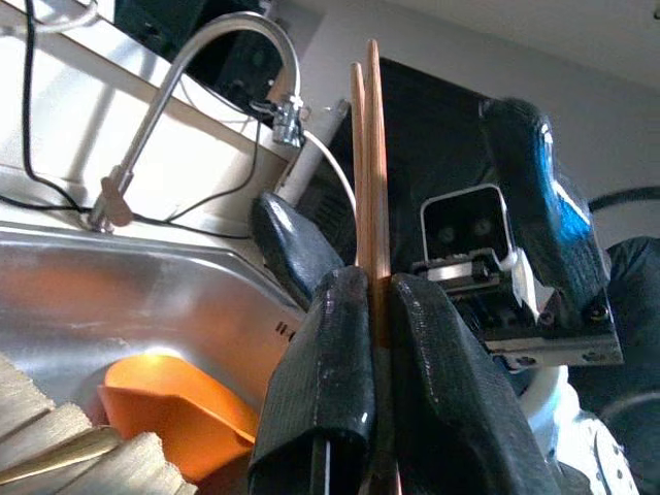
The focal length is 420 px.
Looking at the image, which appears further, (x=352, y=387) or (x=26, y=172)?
(x=26, y=172)

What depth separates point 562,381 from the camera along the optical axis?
0.621 feet

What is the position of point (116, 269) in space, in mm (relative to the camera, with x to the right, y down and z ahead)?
(-285, 23, 544)

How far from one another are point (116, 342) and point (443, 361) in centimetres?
63.1

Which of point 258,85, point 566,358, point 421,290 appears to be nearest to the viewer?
point 421,290

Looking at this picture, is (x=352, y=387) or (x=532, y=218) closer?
(x=352, y=387)

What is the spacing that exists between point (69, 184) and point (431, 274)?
1.750 feet

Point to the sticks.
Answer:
(368, 155)

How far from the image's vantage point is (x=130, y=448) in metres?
0.255

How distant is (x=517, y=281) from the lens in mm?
156

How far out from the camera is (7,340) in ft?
1.515

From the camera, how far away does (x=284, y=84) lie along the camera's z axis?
0.467 meters

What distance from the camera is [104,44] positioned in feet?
1.520

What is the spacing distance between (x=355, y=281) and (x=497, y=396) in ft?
0.116

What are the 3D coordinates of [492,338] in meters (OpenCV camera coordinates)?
(0.065, 0.036, 0.169)

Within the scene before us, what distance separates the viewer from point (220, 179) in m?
0.775

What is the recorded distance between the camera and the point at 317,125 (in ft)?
2.570

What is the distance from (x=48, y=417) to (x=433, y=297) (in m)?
0.271
